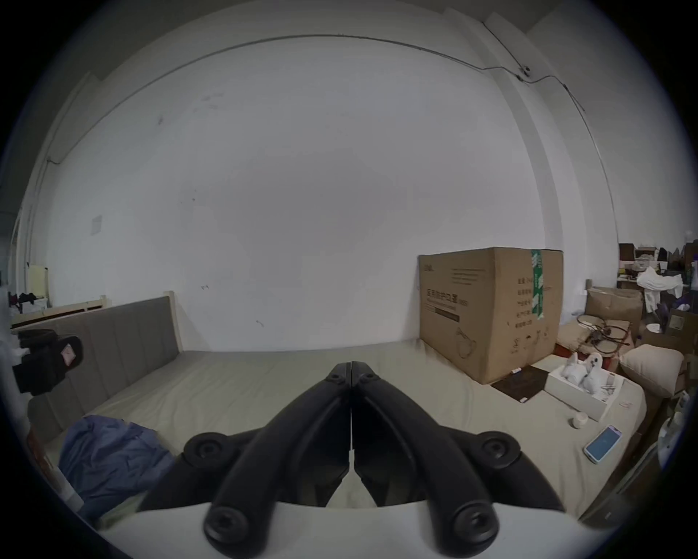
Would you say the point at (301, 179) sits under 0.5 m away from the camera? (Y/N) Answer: N
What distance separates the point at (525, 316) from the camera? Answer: 0.594 m
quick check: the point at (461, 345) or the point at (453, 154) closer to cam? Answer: the point at (461, 345)
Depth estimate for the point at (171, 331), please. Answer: 0.911 m
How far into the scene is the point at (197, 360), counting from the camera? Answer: 0.874 m
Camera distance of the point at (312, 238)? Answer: 1.093 m
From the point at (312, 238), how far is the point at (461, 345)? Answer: 0.901 m
